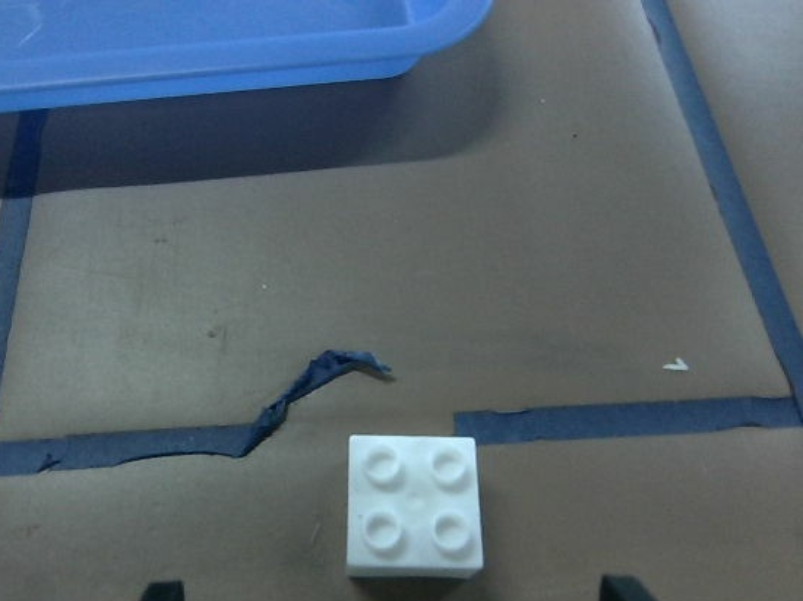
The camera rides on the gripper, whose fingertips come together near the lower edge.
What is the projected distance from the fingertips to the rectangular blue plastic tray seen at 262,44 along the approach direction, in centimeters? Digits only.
6.8
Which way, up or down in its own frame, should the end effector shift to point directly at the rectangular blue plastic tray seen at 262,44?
up
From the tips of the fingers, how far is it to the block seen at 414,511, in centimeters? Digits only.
2.1
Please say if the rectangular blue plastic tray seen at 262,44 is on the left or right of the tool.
left
